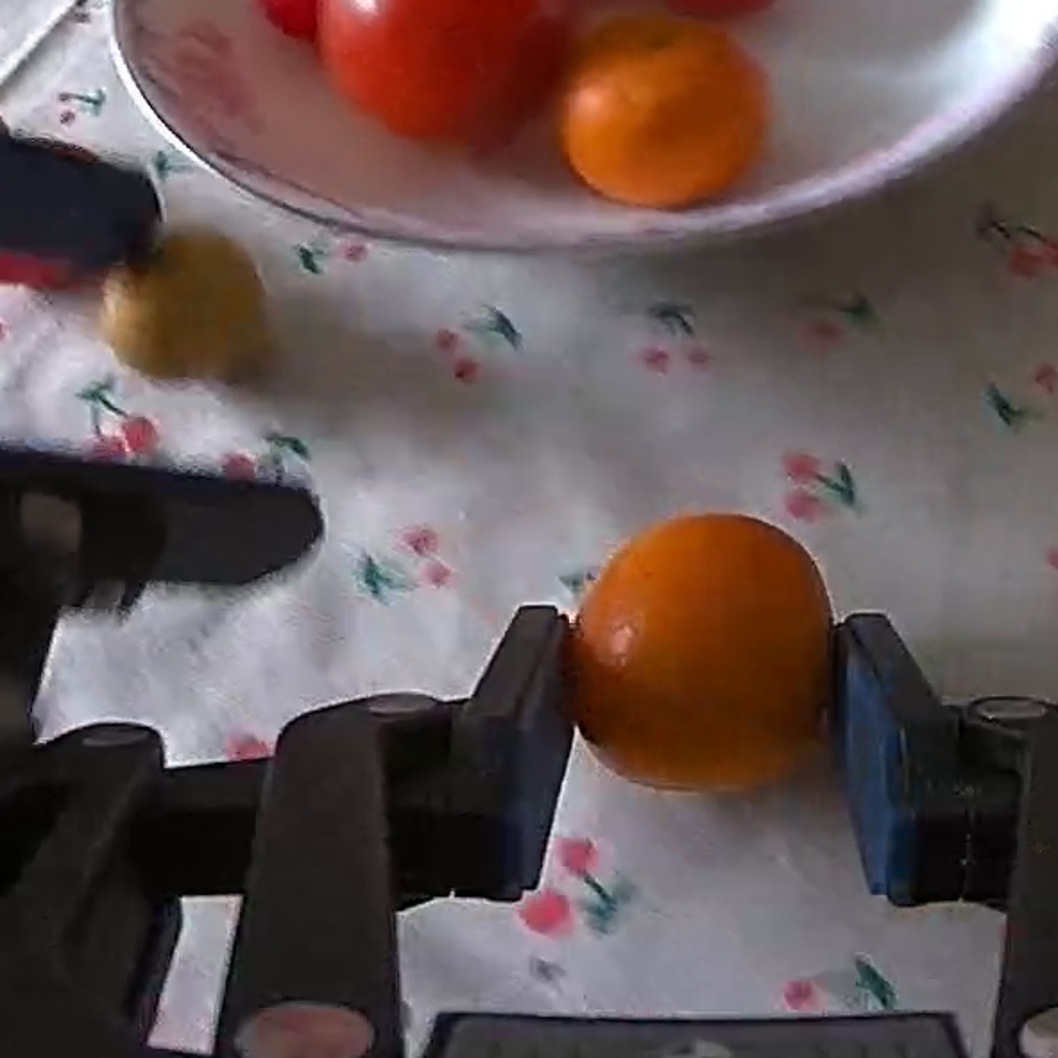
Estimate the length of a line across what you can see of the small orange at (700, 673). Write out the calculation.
Real span ~ 2.9 cm
Edge pixels: (695, 791), (708, 514)
Apparent span = sqrt((708 - 695)**2 + (791 - 514)**2) = 277 px
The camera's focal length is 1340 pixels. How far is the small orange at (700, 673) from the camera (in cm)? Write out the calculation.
Depth = focal length * real span / apparent span = 1340 * 2.9 / 277 = 14.0 cm
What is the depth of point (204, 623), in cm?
18.5
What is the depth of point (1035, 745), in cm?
9.3
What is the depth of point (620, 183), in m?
0.200
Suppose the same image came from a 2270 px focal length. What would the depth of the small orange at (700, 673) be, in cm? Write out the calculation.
Depth = focal length * real span / apparent span = 2270 * 2.9 / 277 = 23.8 cm
